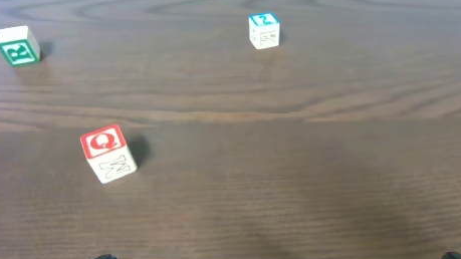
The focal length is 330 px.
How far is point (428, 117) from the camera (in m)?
0.33
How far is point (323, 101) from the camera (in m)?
0.34
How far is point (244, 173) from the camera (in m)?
0.28
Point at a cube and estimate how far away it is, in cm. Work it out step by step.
Location: (108, 156)
Opposite edges: (97, 131), (119, 178)
Span in the image = sqrt((119 - 97)^2 + (178 - 131)^2) = 52 px
Actual span ≈ 4.1 cm
Distance from the camera = focal length * actual span / span in the image = 330 * 4.1 / 52 = 26.0 cm
